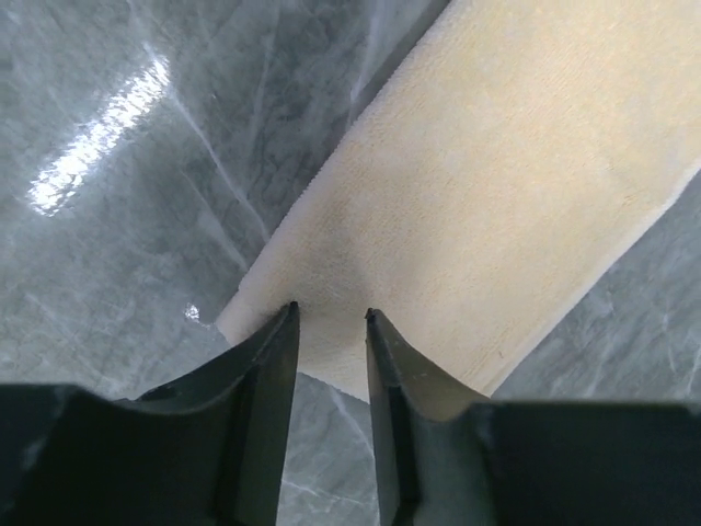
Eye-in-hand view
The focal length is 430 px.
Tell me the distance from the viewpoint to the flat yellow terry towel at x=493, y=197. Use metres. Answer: 0.152 m
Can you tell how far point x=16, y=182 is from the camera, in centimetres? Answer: 11.9 cm
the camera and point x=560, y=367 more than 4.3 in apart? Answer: yep
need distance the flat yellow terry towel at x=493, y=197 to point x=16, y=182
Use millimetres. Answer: 149 mm
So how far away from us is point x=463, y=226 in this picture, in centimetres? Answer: 15.4 cm
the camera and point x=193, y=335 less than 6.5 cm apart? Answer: nope
